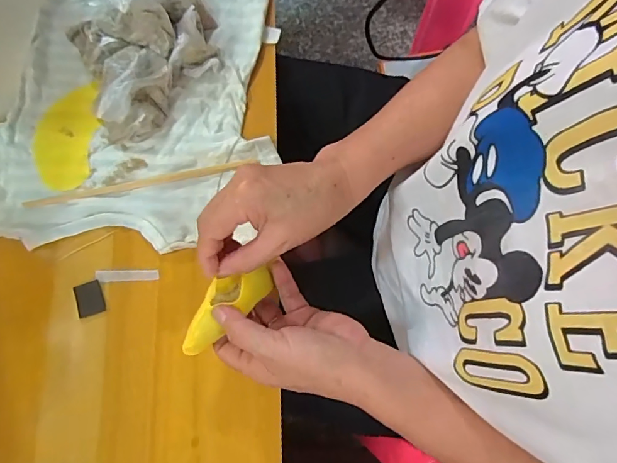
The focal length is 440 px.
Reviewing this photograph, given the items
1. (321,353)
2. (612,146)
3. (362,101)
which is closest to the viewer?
(612,146)

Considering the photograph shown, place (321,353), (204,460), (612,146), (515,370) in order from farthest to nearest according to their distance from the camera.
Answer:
(204,460), (321,353), (515,370), (612,146)

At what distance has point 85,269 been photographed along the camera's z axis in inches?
15.94

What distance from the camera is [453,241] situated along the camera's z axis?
0.301 m

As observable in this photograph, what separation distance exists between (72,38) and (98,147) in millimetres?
122

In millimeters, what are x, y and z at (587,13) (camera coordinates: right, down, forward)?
(137, -108, 222)

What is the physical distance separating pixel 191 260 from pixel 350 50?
0.821 meters

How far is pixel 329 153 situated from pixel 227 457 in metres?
0.270

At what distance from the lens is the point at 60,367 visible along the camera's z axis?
14.74 inches

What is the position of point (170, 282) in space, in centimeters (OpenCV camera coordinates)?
(-13.0, 4.8, 40.5)

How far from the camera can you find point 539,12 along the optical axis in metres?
0.261

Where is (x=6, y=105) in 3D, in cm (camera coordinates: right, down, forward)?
(-30.4, -12.7, 42.8)

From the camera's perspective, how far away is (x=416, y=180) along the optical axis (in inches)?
13.09

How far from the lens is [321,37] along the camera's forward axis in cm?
106.1

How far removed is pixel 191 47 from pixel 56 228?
0.722 feet

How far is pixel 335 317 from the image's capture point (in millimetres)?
348

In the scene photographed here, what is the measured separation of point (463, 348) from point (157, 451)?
269mm

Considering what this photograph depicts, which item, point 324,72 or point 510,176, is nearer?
point 510,176

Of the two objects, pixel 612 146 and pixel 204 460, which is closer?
pixel 612 146

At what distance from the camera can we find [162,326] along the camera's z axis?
39.5cm

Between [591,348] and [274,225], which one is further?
[274,225]

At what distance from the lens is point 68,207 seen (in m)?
0.417

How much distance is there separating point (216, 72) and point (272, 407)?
33.0 cm
